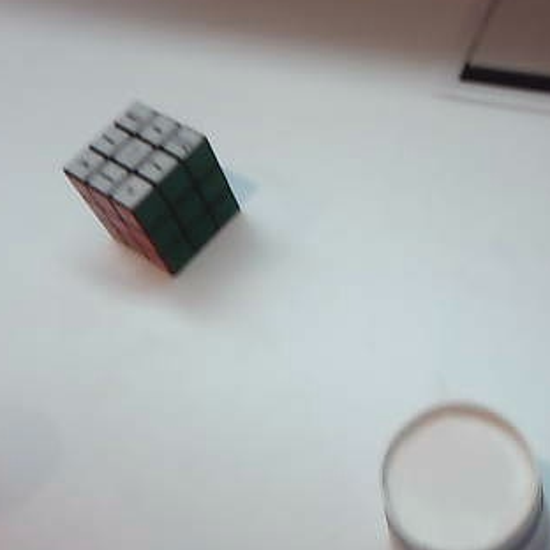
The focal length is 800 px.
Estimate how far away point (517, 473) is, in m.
0.278
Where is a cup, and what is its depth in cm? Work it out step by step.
Position in the image: (475, 542)
Opposite edges: (392, 544), (544, 497)
Size in the image = sqrt((544 - 392)**2 + (544 - 497)**2) = 159 px
True size ~ 5.5 cm
Distance = focal length * true size / size in the image = 800 * 5.5 / 159 = 27.7 cm
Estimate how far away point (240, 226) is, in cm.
48.5
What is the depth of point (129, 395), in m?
0.429
